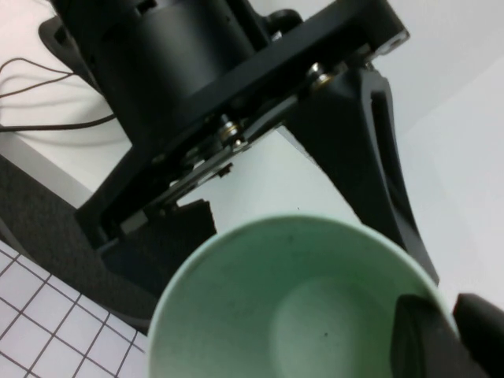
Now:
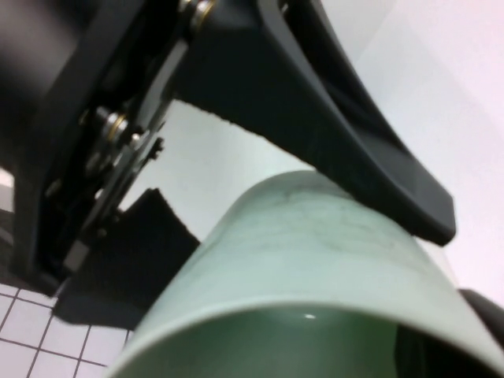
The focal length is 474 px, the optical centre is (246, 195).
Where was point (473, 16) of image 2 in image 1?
[492, 149]
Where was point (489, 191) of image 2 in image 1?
hidden
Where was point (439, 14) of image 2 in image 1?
[463, 138]
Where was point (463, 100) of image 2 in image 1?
[462, 218]
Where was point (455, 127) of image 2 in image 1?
[449, 240]
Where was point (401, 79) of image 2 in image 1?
[412, 182]
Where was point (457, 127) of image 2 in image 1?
[451, 240]
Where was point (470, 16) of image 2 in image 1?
[489, 148]
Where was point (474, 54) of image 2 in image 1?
[483, 182]
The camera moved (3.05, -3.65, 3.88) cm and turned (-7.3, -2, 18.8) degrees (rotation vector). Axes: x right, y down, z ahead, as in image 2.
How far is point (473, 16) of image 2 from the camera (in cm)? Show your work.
Match in image 1: (492, 149)
Lens distortion: small
Without the rotation = (492, 149) rotated by (7.3, 2, -18.8) degrees = (482, 2)
Shift in y = 2 - 16 = -14 px
Pixels from centre = 2 - 195 = -193 px
Depth = (focal length * move down - pixels from centre * move ahead) / shift = (474 * (-3.65) - (-193) * 3.88) / (-14) = (-1730.1 - (-748.84)) / (-14) = -981.26 / (-14) = 70.1 cm
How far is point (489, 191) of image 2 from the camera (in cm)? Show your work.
Match in image 1: hidden, so can't triangulate
Estimated depth ~ 75.8 cm
